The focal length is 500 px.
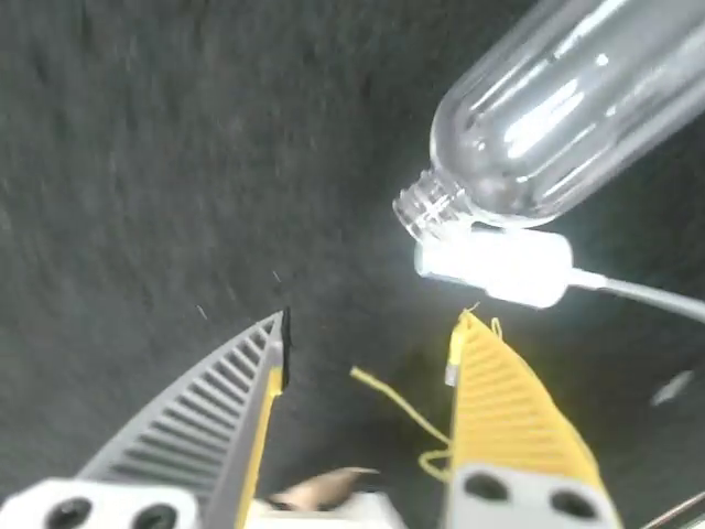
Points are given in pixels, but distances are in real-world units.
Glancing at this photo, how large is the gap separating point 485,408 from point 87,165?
0.417 feet

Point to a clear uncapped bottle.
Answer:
(562, 122)

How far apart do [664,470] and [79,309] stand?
24.1 centimetres

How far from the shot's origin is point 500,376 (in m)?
0.103

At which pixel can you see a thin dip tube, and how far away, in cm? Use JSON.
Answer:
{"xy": [650, 295], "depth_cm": 17.1}

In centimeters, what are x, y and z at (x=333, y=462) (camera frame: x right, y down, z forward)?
(-0.3, 8.6, 21.1)

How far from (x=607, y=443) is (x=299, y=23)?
0.196 meters

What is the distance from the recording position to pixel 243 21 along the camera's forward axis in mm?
131

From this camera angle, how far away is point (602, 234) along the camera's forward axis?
16.1cm

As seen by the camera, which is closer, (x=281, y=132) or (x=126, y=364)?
(x=281, y=132)

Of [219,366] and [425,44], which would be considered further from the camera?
[425,44]

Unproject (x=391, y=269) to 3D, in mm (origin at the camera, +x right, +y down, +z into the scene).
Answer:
(17, 4, 165)

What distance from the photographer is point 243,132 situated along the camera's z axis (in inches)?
5.66

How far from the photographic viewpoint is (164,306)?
0.562 ft

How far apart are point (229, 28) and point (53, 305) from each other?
110 millimetres

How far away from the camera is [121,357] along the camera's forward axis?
0.181m

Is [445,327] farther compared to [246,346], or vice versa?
[445,327]

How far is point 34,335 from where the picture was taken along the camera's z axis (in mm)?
176

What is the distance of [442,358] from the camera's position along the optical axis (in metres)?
0.184
